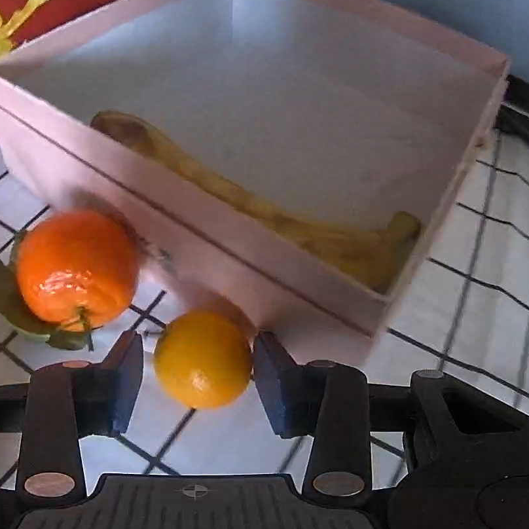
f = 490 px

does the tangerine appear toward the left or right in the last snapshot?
Left.
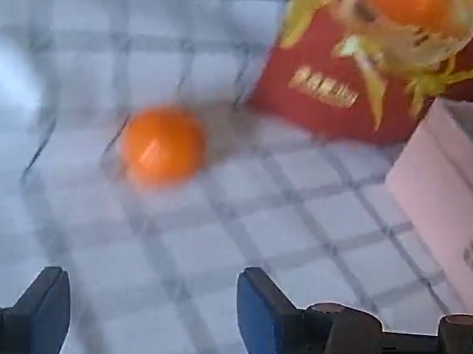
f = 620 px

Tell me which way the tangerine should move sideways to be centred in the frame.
Right.
